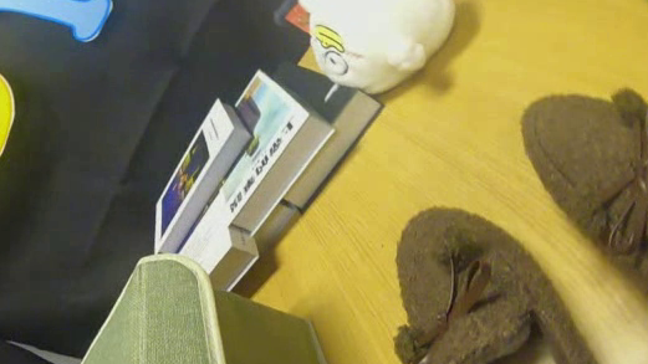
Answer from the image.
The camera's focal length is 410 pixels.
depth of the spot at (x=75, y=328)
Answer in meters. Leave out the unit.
0.882
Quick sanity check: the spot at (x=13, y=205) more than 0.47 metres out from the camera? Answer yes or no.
yes
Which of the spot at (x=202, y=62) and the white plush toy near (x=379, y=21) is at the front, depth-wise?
white plush toy near (x=379, y=21)
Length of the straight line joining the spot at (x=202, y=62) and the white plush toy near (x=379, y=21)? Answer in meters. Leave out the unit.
0.468
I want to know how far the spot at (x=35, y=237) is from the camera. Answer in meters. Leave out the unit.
0.760
